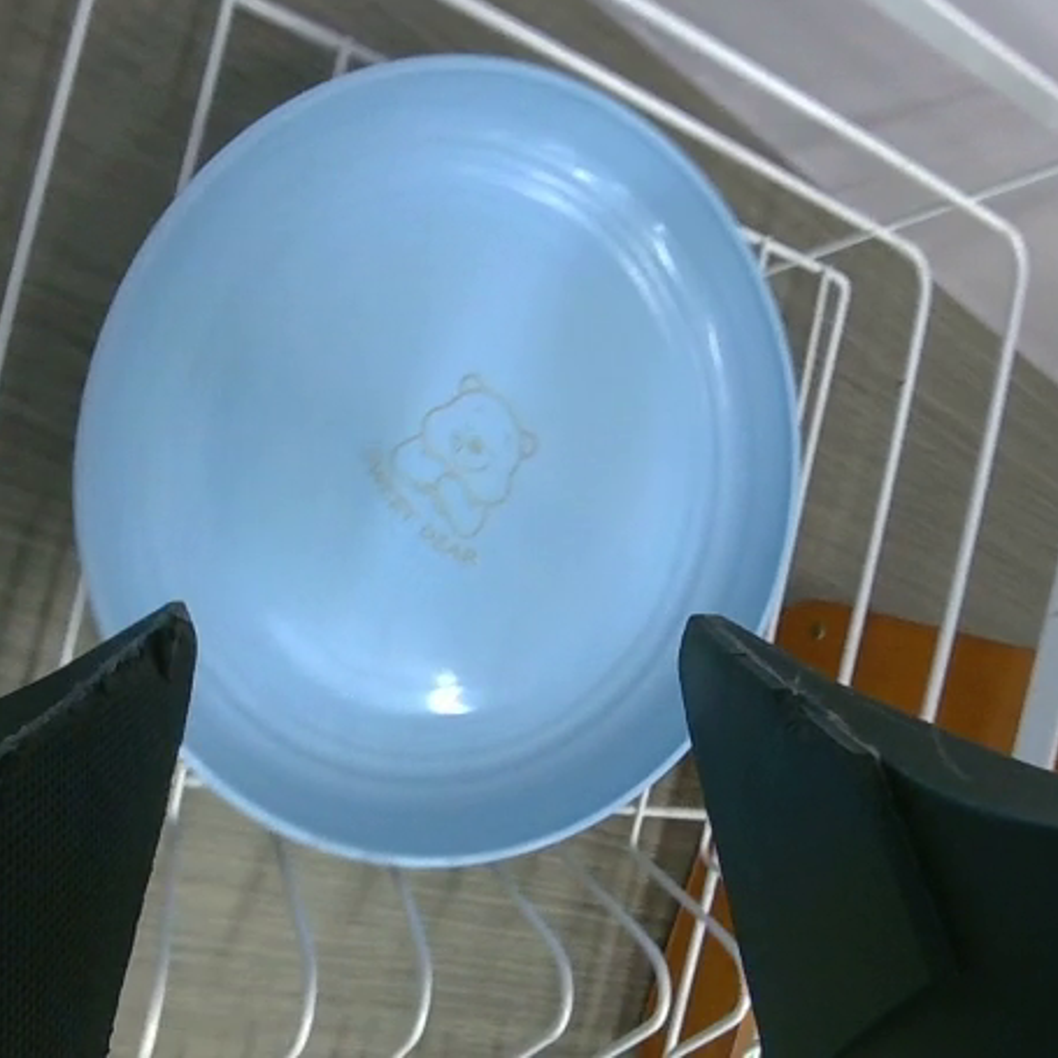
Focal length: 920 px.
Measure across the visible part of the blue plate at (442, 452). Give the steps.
Real span ≈ 19.0 cm
Edge pixels: (225, 795), (649, 125)
Apparent span = √((649 - 225)² + (795 - 125)²) = 793 px
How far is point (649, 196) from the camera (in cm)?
24.5
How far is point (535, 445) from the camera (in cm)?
25.7
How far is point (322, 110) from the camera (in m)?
0.20
